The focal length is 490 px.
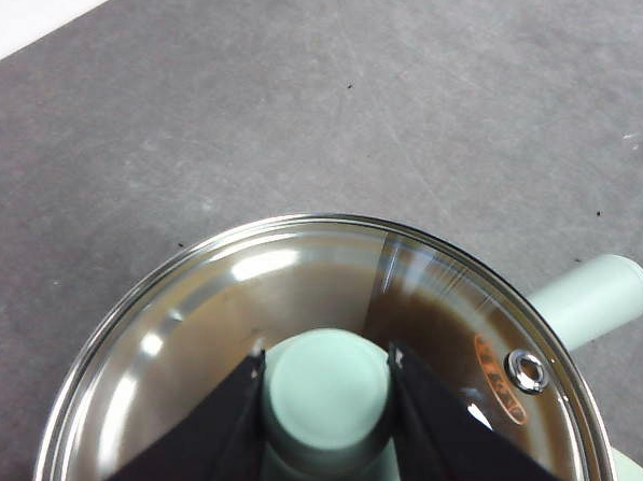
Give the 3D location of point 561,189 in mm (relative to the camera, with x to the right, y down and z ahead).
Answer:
(198, -42, 402)

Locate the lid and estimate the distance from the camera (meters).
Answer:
(298, 307), 0.171 meters

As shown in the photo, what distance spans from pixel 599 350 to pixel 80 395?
31.5 cm

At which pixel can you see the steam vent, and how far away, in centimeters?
[528, 369], 14.9 centimeters

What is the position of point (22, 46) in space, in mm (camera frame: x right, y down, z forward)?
(-296, -192, 490)

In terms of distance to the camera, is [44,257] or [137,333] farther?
[44,257]

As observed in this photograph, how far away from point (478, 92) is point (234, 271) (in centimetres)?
38.2

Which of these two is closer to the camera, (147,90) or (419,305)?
(419,305)

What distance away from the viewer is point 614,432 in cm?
29.5

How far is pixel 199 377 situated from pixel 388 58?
1.374 feet

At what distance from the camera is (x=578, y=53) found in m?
0.507

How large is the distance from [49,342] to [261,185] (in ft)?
0.607

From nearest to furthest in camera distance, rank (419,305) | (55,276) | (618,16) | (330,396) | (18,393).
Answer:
(330,396)
(419,305)
(18,393)
(55,276)
(618,16)

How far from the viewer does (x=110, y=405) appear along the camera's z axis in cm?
14.8

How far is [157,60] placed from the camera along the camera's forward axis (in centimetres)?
48.0

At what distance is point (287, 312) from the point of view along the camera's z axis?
17.0 cm

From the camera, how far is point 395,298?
0.563ft

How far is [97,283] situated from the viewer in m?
0.343

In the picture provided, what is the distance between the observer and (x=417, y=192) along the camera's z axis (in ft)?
1.305
